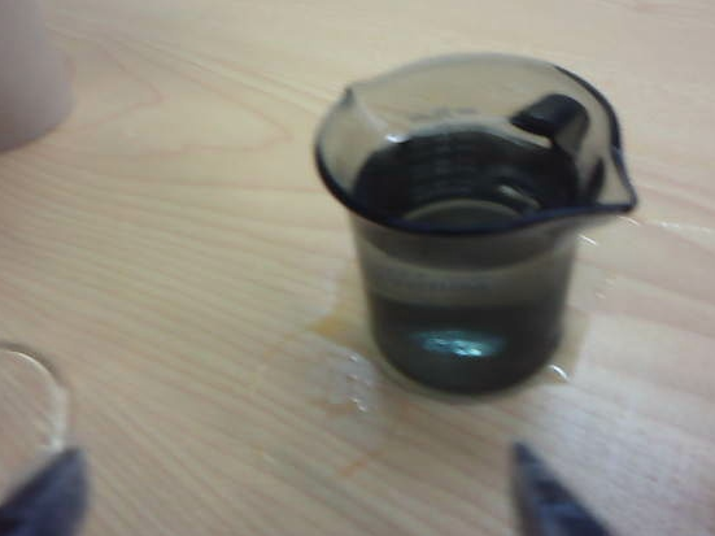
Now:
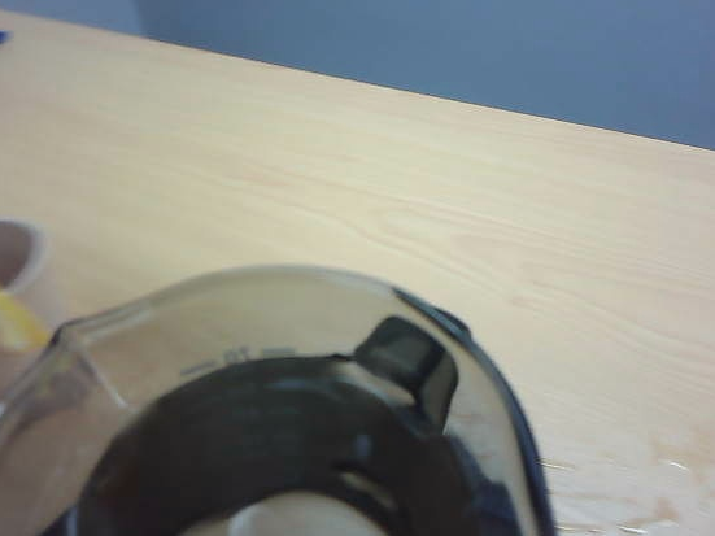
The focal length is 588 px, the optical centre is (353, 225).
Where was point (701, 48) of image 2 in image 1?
out of view
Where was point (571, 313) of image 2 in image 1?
out of view
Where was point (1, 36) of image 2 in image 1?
out of view
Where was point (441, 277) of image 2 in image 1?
out of view
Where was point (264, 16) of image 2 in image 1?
out of view
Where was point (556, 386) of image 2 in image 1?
[711, 85]
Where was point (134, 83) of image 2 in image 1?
out of view
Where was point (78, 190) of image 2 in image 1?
out of view
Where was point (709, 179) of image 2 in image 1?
out of view
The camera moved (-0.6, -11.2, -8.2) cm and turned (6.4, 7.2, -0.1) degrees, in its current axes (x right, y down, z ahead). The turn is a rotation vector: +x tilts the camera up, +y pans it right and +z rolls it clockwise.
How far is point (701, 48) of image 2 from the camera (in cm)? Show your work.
Match in image 1: out of view, so can't triangulate
Estimated depth ≈ 147.6 cm
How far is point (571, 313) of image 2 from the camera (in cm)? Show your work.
Match in image 1: out of view, so can't triangulate
Estimated depth ≈ 35.8 cm
